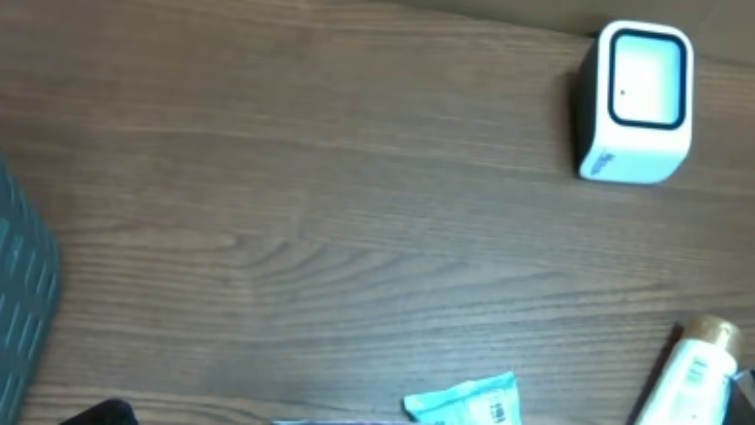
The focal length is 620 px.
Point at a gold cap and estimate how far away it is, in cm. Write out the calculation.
Pixel: (708, 328)
Edge pixels: (690, 322), (742, 345)
Size in the image = sqrt((742 - 690)**2 + (345 - 322)**2) = 57 px
Real size ~ 4.5 cm
Distance from the camera = focal length * real size / size in the image = 620 * 4.5 / 57 = 48.9 cm
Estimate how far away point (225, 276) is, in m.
0.475
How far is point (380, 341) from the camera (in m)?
0.481
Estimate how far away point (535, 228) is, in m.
0.545
